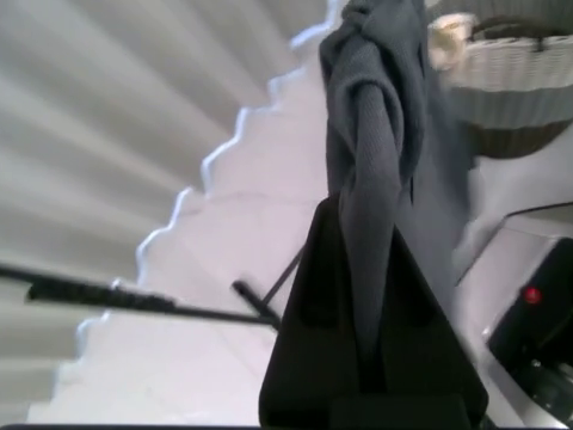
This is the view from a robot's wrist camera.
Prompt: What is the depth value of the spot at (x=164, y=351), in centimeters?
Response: 130.4cm

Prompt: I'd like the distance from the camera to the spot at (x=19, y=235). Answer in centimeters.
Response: 114.6cm

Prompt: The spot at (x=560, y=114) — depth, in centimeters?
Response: 82.0cm

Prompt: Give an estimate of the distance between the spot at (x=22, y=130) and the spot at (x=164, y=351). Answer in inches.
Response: 30.3in

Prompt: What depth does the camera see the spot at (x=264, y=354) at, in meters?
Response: 1.153m

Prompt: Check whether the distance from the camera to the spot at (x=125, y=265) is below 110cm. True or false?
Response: false

